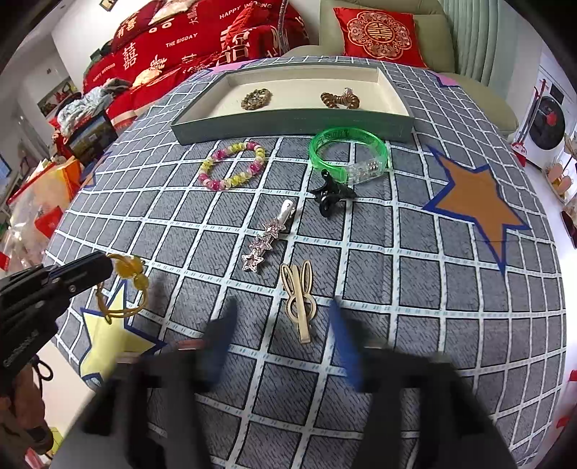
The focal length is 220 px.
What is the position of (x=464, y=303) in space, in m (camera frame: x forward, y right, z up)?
(0.116, 0.131, -0.041)

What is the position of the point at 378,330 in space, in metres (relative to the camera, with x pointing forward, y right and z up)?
(0.121, 0.059, -0.052)

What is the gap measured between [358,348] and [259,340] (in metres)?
0.071

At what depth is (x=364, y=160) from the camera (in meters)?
0.191

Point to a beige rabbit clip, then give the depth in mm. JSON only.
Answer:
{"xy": [299, 303], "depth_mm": 137}

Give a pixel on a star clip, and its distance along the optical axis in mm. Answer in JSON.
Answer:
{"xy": [265, 236], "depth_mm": 158}

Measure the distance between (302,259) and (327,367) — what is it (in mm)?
74

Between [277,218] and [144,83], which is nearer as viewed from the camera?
[277,218]

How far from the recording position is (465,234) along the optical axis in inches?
5.51

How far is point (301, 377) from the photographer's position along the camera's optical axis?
0.380ft

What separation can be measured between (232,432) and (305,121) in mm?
274

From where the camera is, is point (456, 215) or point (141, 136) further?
point (141, 136)

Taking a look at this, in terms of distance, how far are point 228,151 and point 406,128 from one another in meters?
0.193

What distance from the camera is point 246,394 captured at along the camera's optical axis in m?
0.114

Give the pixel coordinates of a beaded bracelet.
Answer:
[231,166]

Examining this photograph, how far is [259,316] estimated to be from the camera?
0.138 metres

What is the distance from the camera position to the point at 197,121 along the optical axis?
21.6 centimetres

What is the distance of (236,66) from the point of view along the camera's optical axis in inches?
17.31

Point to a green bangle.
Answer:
[348, 153]

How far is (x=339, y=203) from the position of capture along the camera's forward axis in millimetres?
171

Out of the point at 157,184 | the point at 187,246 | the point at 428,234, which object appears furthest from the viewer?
the point at 157,184
